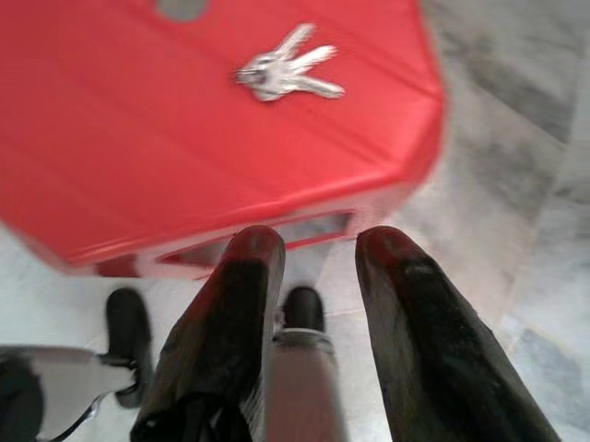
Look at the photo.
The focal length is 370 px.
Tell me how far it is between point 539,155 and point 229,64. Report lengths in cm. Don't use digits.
sixty-three centimetres
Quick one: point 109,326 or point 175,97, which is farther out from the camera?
point 109,326
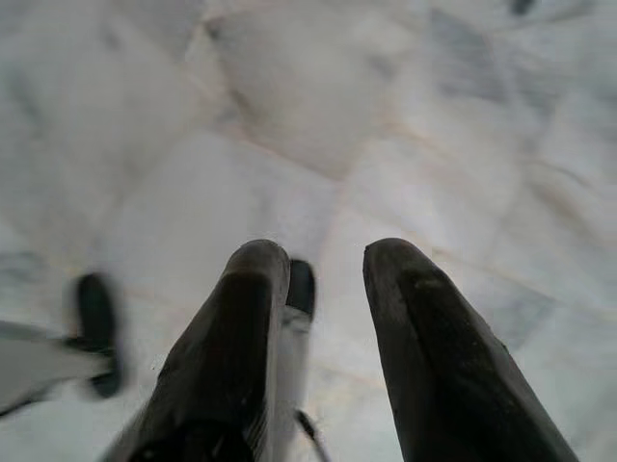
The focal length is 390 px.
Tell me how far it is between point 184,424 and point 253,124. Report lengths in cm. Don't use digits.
sixty centimetres
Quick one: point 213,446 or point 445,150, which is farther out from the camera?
point 445,150
